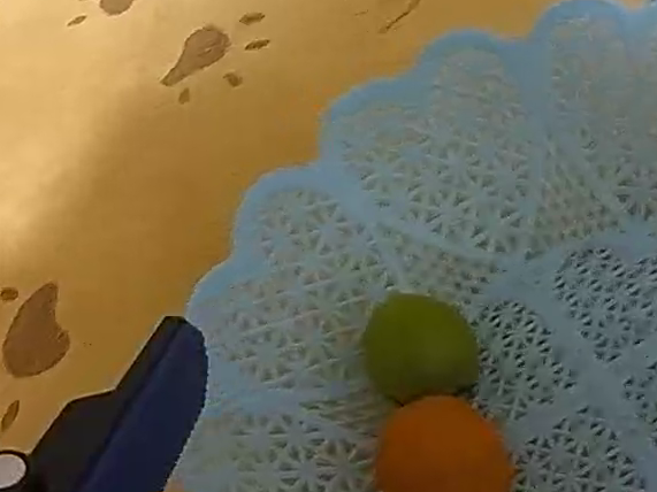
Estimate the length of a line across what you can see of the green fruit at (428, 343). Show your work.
True size ≈ 3.4 cm
Opposite edges: (360, 355), (477, 336)
Apparent size = √((477 − 360)² + (355 − 336)²) = 119 px
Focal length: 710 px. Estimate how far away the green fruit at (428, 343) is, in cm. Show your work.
Distance from the camera = focal length × true size ÷ apparent size = 710 × 3.4 ÷ 119 = 20.3 cm
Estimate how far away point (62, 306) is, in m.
0.254
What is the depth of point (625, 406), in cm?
18.4
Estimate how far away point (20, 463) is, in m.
0.070
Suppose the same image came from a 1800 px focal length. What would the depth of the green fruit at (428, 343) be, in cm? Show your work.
Distance from the camera = focal length × true size ÷ apparent size = 1800 × 3.4 ÷ 119 = 51.4 cm
